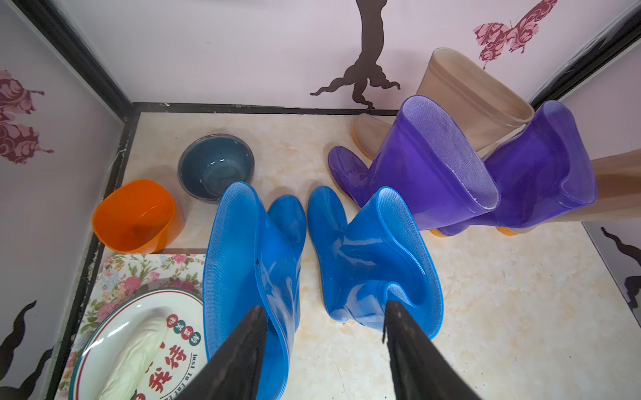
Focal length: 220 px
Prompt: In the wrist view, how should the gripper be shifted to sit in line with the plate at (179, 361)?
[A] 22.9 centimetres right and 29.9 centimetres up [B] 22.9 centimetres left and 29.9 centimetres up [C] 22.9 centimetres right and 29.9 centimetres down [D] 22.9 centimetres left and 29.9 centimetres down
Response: [D]

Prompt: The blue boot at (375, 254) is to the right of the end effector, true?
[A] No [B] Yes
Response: [B]

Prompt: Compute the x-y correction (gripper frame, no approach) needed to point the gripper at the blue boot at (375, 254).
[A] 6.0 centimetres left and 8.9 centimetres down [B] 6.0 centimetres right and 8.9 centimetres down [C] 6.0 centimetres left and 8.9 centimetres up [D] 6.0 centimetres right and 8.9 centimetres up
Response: [B]

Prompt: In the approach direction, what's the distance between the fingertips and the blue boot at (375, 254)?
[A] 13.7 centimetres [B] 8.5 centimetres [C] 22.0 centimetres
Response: [A]

